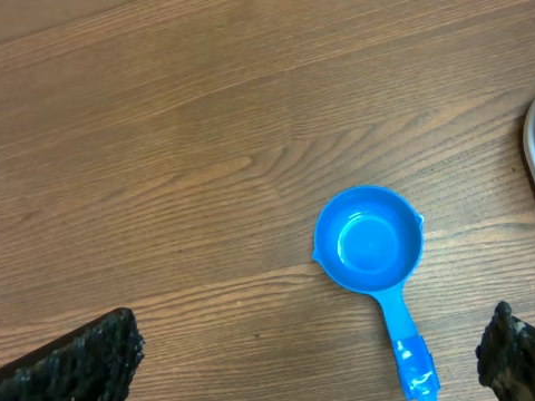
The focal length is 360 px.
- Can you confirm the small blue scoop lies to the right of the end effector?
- yes
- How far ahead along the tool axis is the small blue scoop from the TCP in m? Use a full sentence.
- The forward offset of the small blue scoop from the gripper's fingertips along the approach axis is 0.211m.
